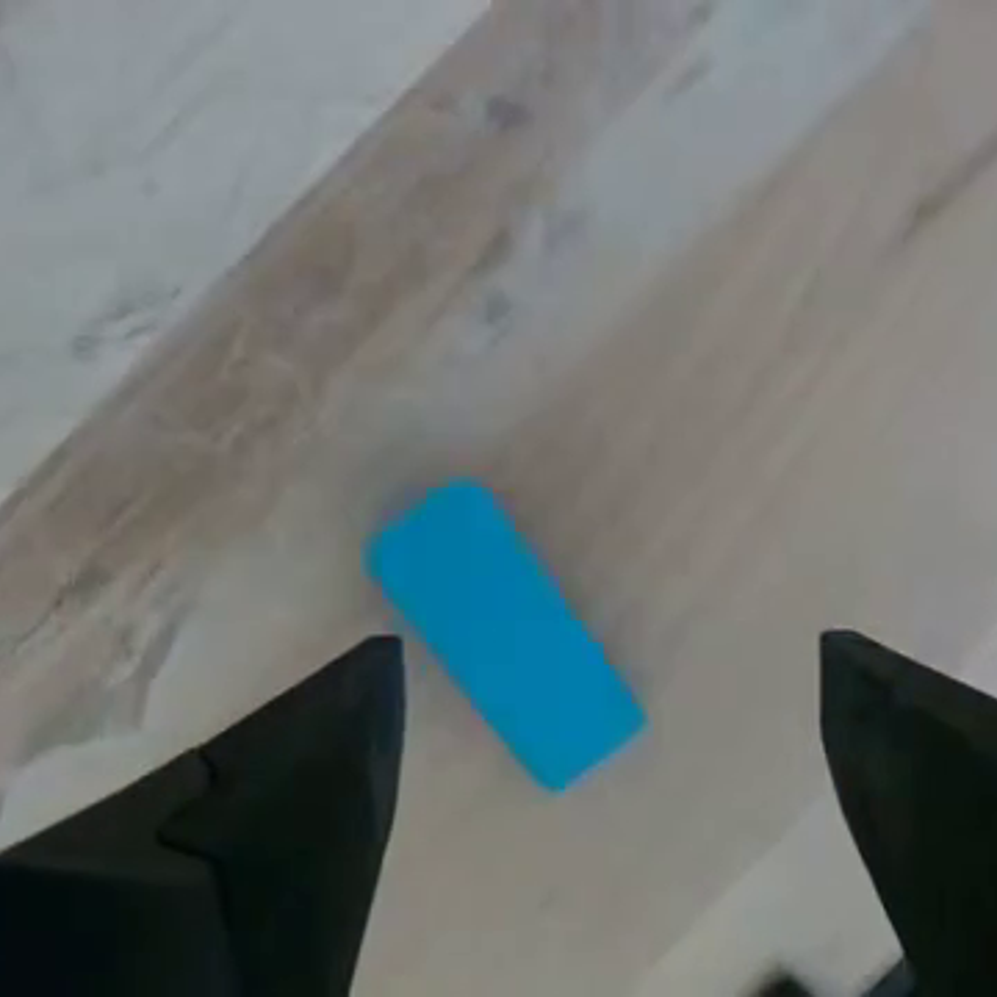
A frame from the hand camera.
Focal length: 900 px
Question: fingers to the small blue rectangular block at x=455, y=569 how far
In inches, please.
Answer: 1.9 inches

